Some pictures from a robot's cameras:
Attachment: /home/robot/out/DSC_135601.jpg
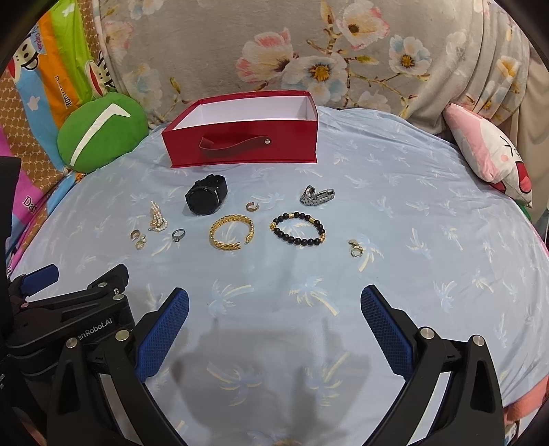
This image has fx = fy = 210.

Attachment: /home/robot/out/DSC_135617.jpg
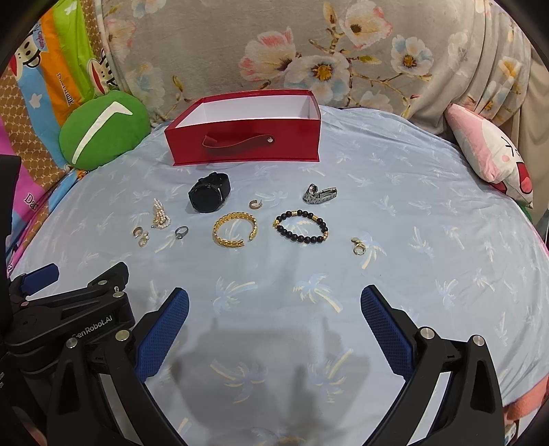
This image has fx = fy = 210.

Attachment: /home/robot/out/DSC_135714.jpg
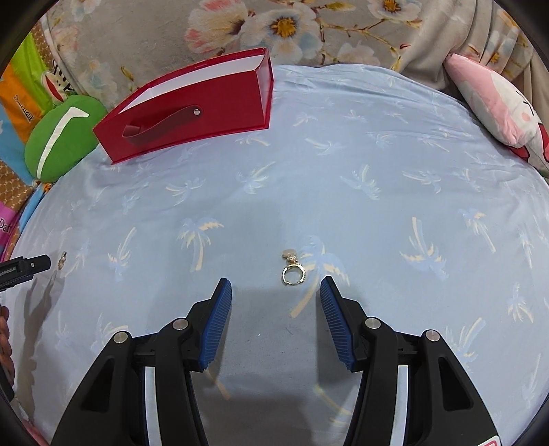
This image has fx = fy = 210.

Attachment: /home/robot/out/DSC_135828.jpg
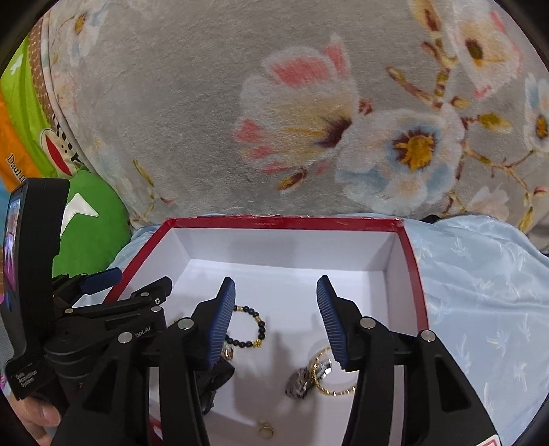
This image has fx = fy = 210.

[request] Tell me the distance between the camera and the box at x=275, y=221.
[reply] 25.1 cm
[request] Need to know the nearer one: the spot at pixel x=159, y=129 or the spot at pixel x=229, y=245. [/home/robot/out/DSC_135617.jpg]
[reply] the spot at pixel x=229, y=245
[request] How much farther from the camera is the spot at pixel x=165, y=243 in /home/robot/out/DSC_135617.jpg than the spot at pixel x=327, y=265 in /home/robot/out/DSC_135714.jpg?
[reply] 12.8 cm
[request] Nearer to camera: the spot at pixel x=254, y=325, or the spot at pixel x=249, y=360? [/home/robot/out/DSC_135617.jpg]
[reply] the spot at pixel x=249, y=360
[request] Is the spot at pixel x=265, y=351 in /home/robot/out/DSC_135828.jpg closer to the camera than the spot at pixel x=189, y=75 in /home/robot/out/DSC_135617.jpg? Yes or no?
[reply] yes
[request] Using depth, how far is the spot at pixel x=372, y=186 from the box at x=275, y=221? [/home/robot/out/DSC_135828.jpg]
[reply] 17.1 cm
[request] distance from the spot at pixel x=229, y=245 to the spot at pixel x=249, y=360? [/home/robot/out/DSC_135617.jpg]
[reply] 14.0 cm
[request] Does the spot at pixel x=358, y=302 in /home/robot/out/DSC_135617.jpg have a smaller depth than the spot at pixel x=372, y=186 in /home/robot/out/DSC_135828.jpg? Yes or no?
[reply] yes
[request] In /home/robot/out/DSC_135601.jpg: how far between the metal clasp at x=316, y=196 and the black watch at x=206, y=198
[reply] 16.5 cm
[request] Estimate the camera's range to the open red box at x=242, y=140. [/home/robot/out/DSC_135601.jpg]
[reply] 38.4 cm
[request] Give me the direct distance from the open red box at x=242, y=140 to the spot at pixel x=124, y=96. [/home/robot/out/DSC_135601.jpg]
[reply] 60.8 cm
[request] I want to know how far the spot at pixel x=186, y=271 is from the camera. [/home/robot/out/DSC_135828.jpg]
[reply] 33.0 cm
